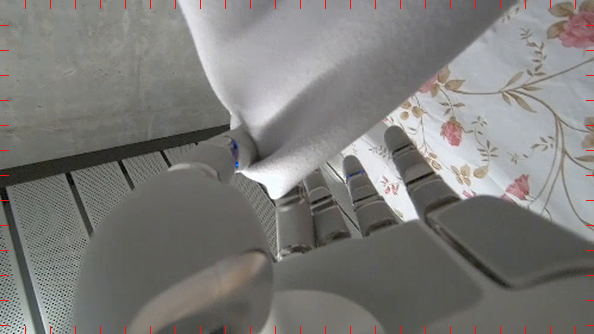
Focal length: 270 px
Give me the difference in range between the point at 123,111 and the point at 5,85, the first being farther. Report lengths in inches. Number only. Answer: 13.6
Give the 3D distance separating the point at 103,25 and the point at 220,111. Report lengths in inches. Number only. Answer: 29.2
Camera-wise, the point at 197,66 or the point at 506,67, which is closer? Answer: point at 506,67
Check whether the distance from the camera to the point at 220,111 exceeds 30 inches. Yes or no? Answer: yes
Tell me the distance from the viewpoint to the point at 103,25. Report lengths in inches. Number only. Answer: 34.4
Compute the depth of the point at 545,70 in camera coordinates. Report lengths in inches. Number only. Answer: 16.8
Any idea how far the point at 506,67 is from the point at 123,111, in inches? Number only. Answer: 51.2
